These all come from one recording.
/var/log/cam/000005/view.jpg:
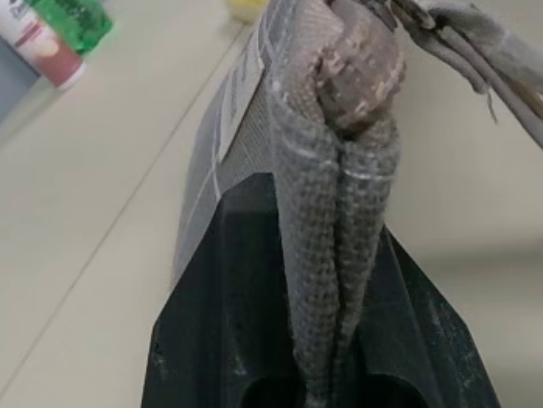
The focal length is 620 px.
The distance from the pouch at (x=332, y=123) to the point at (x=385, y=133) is 6 mm.
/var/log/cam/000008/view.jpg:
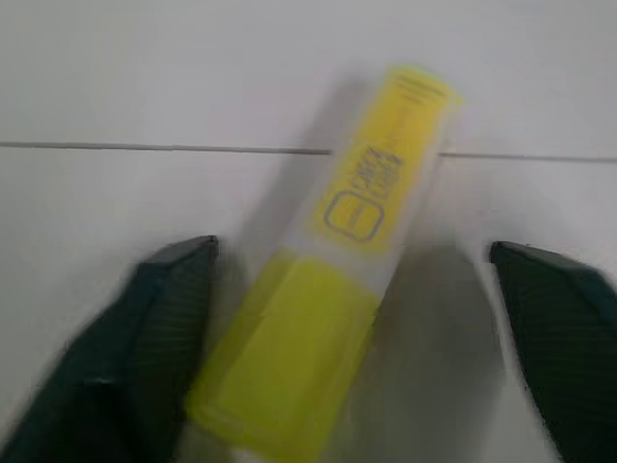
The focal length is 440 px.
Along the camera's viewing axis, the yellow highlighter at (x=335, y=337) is 84 mm out.
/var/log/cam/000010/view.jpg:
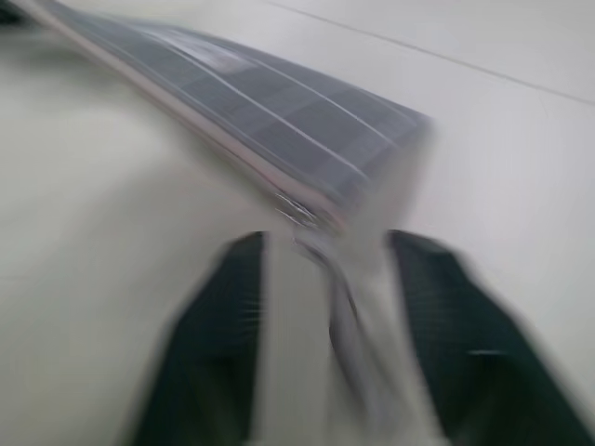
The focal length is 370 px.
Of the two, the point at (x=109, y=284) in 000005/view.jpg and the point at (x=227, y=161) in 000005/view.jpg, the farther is the point at (x=109, y=284) in 000005/view.jpg.
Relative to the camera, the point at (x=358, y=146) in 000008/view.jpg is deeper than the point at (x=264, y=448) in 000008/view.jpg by 38 mm.
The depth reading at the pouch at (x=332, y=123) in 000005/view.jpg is 62 mm.
